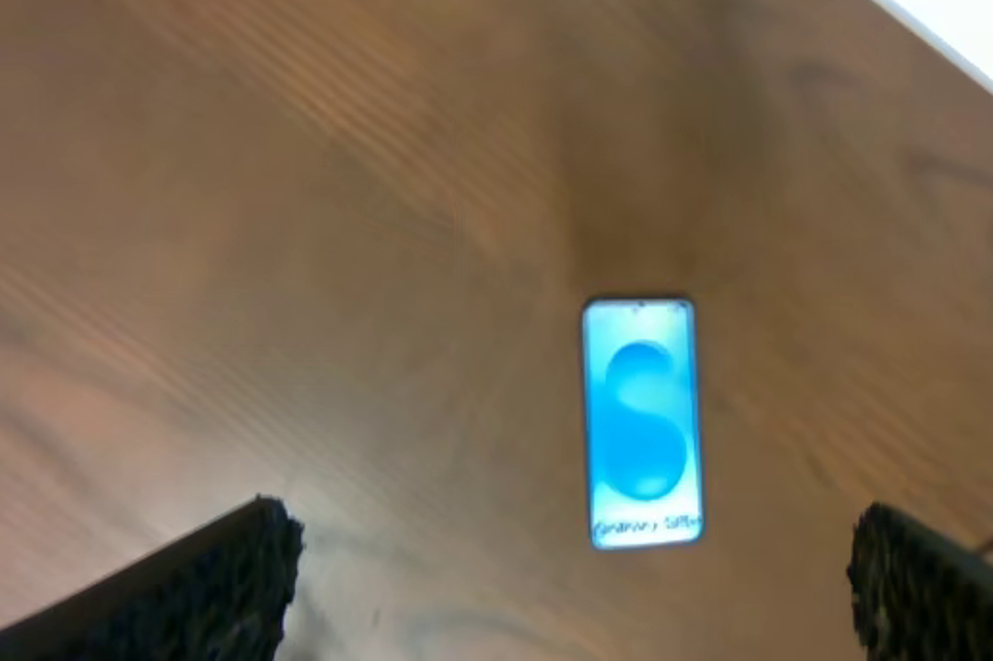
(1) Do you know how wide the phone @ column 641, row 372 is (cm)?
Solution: 7.4 cm
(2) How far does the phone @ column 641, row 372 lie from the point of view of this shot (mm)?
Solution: 409 mm
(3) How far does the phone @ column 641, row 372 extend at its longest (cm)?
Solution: 15.7 cm
